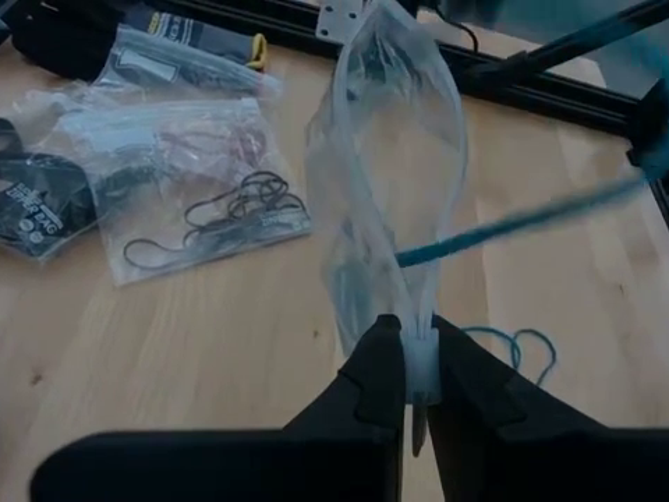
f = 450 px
### Order the surface at [17, 296] and the surface at [156, 50] by distance to the camera: which is closest? Reply in plain English.
Looking at the surface at [17, 296] and the surface at [156, 50], the camera sits closer to the surface at [17, 296].

### Would the surface at [71, 28] be more than 200 millimeters from the camera in this shot?
yes

### Quick one: depth of the surface at [177, 95]? No need to be exact. Reply in plain English.
From where the picture was taken, the surface at [177, 95] is about 435 millimeters away.

### Identify the one closer to the camera: the surface at [450, 377] or the surface at [278, 156]. Reply in plain English.
Comparing how far the surface at [450, 377] and the surface at [278, 156] are from the camera, the nearer is the surface at [450, 377].

### Tell me how far into the scene the surface at [487, 366] sits, measured from the camera. No need to be exact. Reply in plain English.
From the viewpoint of this photo, the surface at [487, 366] is 74 millimeters away.

### The surface at [71, 28] from the surface at [278, 156], distance? No need to be exact. Reply in plain English.
The segment joining the surface at [71, 28] and the surface at [278, 156] has a length of 233 millimeters.

### Distance, the surface at [450, 377] to the surface at [17, 296]? No need to be exact. Reply in plain English.
The distance of the surface at [450, 377] from the surface at [17, 296] is about 333 millimeters.

